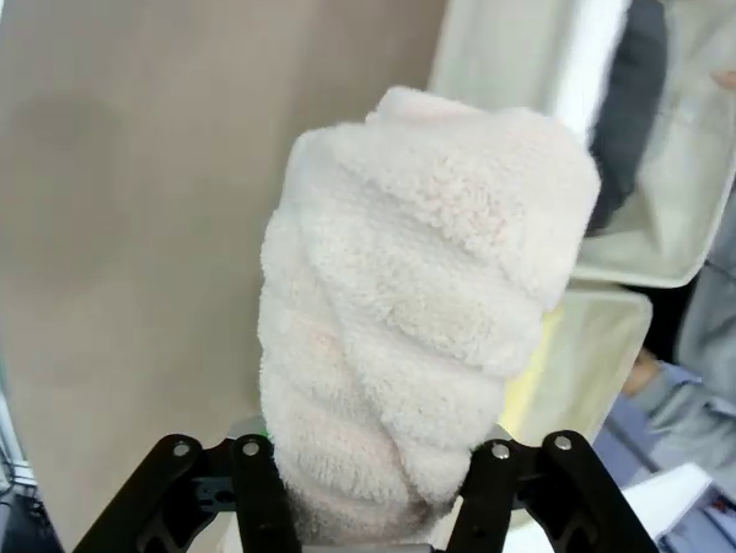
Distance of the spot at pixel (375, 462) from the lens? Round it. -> 9 centimeters.
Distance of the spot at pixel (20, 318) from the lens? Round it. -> 28 centimeters.
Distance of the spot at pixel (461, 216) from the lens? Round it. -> 8 centimeters.
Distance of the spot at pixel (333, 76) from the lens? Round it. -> 29 centimeters.
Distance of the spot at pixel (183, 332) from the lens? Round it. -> 33 centimeters.
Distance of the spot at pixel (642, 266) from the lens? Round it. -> 31 centimeters.
